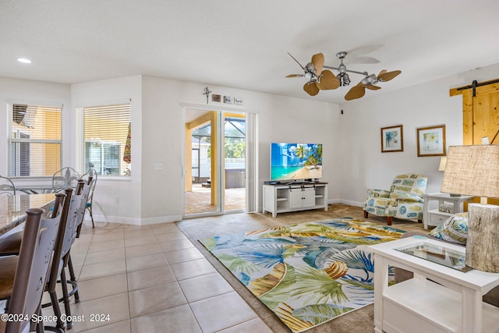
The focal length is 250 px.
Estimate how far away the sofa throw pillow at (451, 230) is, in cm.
190.7
